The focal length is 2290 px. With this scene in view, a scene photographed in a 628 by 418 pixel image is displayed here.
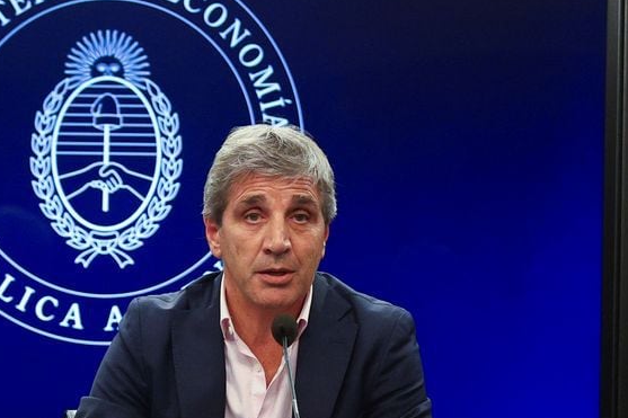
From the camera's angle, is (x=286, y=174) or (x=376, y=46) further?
(x=376, y=46)

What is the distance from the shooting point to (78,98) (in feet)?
22.1

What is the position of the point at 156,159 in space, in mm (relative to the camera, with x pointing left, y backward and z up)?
(463, -6728, 146)

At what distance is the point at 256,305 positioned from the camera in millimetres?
4918

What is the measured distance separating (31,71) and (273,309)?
2065 millimetres

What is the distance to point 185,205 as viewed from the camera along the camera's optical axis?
6.73m

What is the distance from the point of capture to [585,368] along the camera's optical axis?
6.60 m

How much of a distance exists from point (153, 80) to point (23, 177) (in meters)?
0.48

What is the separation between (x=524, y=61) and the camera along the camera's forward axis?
21.8 ft

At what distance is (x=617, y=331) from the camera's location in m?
6.57

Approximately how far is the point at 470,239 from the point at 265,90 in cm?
74

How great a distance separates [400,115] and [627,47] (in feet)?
2.24

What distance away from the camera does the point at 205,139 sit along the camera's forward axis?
6.72 m

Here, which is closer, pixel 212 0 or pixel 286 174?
pixel 286 174

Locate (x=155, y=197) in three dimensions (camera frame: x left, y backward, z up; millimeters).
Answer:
(466, -6724, 33)

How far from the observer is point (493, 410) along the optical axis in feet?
21.7

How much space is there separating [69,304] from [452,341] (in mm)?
1122

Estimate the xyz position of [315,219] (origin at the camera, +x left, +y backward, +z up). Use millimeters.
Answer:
(-2, -4969, -22)

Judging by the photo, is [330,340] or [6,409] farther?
[6,409]

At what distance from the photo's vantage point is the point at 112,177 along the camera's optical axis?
6.73 meters

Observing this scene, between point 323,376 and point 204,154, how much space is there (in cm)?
199
